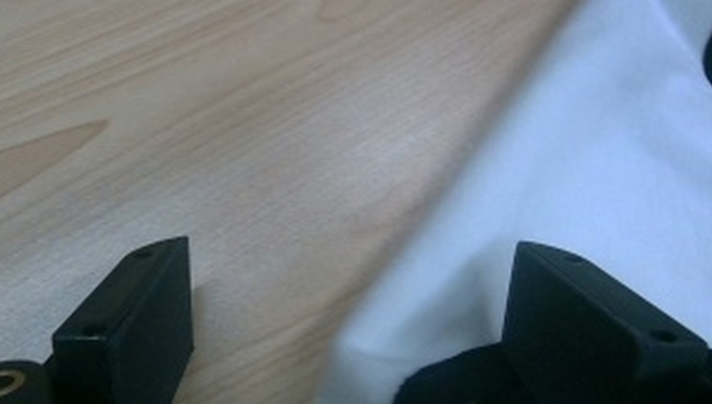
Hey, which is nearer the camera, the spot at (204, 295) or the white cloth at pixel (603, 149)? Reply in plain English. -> The spot at (204, 295) sits closer.
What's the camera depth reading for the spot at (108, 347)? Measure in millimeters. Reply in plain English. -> The spot at (108, 347) sits about 59 mm away.
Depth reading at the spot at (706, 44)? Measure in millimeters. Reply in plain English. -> It's 152 mm away.
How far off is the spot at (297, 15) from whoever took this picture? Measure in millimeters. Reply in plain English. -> About 144 mm from the camera.
